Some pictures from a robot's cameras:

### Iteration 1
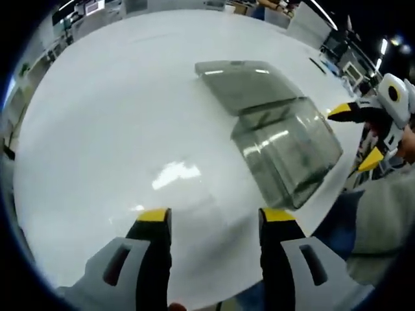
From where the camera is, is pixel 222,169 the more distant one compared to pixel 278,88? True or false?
False.
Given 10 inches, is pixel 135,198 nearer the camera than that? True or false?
True.

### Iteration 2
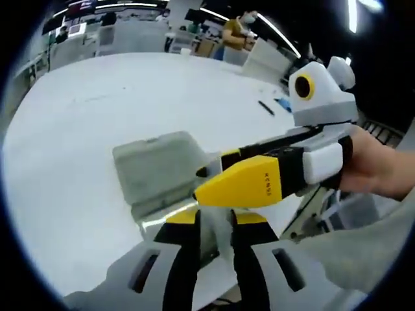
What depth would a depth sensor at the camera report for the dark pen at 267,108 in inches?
25.9
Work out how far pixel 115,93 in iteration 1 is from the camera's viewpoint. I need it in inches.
6.9
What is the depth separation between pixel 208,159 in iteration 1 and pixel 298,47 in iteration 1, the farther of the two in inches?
14.3
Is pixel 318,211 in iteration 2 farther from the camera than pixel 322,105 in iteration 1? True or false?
True.
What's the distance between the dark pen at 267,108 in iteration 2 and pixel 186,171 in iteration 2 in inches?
22.7
